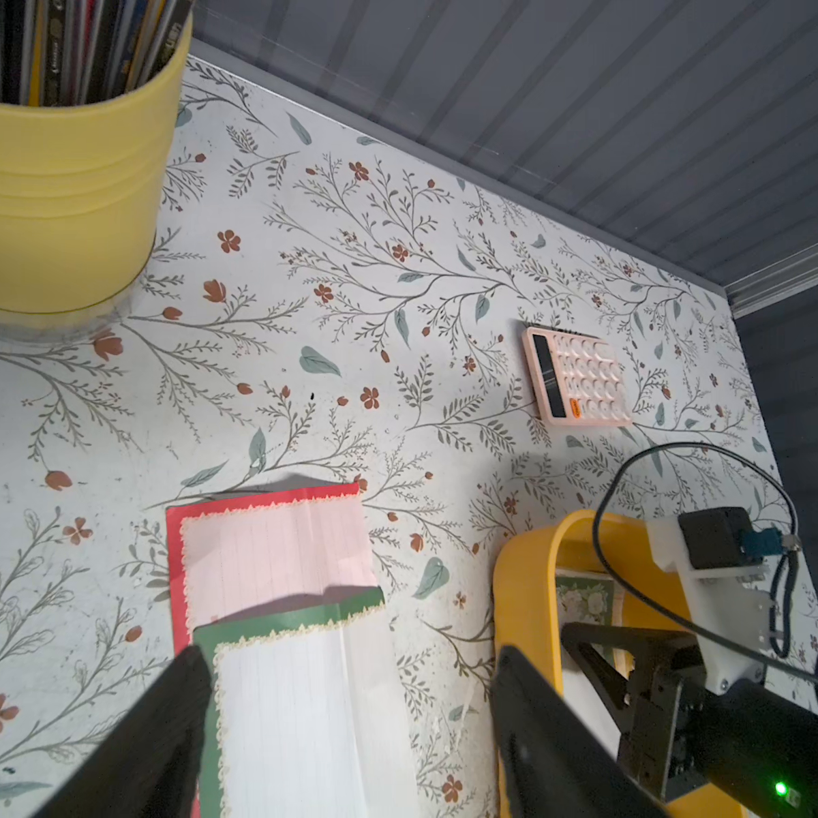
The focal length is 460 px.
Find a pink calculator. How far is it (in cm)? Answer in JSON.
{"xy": [573, 362], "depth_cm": 42.6}
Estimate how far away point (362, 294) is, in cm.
35.4
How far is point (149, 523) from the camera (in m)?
0.245
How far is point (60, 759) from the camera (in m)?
0.202
